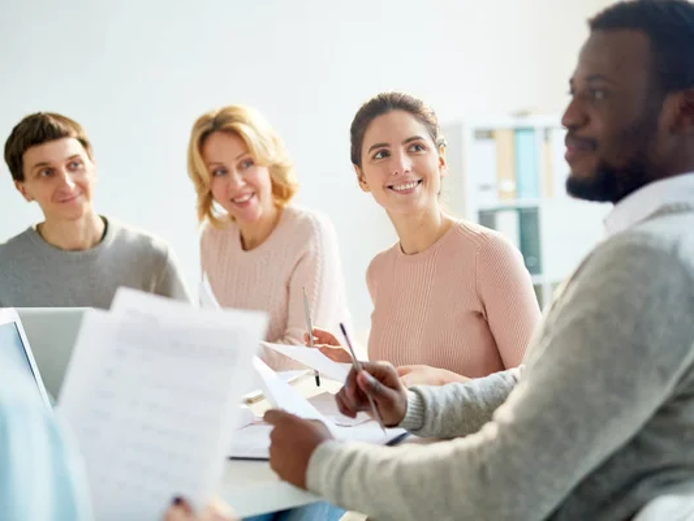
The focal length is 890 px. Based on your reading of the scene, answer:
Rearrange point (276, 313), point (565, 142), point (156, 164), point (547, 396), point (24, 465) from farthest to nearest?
point (156, 164) → point (276, 313) → point (565, 142) → point (547, 396) → point (24, 465)

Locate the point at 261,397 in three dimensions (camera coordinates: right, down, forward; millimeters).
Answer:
(-178, 284, 1842)

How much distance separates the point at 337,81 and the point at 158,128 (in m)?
1.02

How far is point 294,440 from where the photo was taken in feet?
4.10

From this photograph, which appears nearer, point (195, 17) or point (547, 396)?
point (547, 396)

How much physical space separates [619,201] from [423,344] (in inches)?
38.1

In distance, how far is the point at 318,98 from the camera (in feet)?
15.6

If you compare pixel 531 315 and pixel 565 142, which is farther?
pixel 531 315

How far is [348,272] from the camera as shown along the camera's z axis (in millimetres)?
4926

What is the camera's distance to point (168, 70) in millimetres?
4426

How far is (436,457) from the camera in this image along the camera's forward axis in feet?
3.56

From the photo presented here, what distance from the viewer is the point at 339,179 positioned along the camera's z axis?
15.8 ft

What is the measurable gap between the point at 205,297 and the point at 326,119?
10.7ft

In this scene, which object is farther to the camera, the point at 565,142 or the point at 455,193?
the point at 455,193

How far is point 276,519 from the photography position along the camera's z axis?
1889 millimetres

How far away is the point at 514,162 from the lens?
16.0 ft

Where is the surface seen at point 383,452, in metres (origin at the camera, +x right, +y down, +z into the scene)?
(0.05, 0.25, 1.16)

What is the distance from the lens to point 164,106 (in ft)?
14.5

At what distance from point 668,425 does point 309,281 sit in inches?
69.1

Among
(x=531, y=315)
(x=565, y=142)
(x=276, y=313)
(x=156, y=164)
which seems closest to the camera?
(x=565, y=142)

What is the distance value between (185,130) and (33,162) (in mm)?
1690

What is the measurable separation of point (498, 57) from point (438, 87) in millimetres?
446

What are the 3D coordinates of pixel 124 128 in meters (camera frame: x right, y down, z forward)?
(-1.09, -0.65, 4.35)
